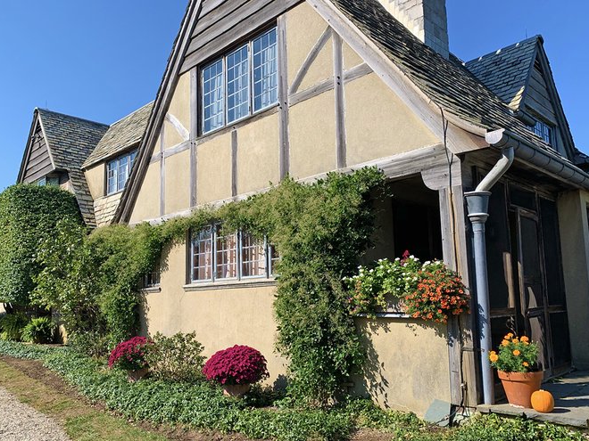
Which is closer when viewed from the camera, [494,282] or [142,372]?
[494,282]

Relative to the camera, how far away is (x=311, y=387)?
24.0ft

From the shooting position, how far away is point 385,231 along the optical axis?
27.6 feet

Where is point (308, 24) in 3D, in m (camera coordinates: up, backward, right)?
(3.57, -9.02, 0.25)

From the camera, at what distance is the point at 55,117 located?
70.9ft

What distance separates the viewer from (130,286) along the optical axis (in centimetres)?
1231

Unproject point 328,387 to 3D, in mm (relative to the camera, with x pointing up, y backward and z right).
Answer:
(-2443, -7256, 502)

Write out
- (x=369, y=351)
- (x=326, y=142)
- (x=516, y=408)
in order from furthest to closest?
(x=326, y=142)
(x=369, y=351)
(x=516, y=408)

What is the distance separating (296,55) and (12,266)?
1159 centimetres

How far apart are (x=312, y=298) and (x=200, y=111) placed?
6.01 m

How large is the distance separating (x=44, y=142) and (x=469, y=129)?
1871cm

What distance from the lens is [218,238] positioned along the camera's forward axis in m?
10.5

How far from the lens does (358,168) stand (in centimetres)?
786

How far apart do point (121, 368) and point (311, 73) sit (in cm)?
664

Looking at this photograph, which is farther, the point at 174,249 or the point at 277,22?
the point at 174,249

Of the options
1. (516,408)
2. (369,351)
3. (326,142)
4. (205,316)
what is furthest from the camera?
(205,316)

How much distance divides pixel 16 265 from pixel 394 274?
13.1 m

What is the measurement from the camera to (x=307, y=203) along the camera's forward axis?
7.93 metres

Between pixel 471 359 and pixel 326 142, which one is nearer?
pixel 471 359

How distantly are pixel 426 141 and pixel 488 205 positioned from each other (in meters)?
1.23

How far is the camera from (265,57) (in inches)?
395

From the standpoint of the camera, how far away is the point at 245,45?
34.7 feet

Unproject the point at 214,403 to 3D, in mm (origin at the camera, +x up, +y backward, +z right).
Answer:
(-2779, -7511, -1214)
